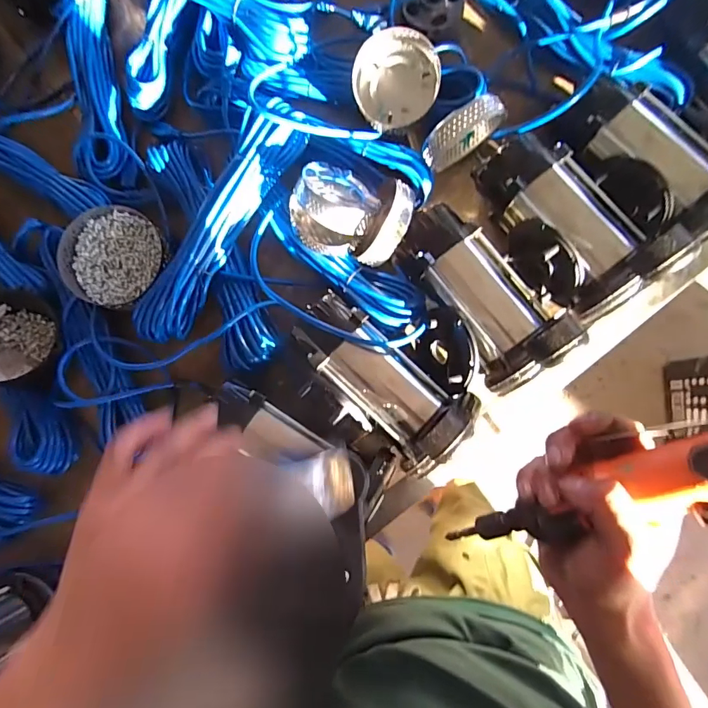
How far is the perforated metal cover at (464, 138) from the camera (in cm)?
53.7
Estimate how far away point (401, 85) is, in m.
0.531
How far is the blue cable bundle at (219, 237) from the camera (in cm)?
56.0
